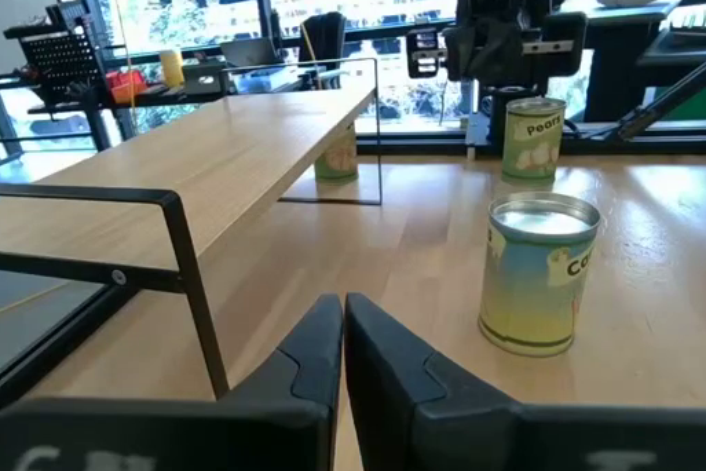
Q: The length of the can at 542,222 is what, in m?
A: 0.116
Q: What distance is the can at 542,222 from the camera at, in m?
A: 0.297
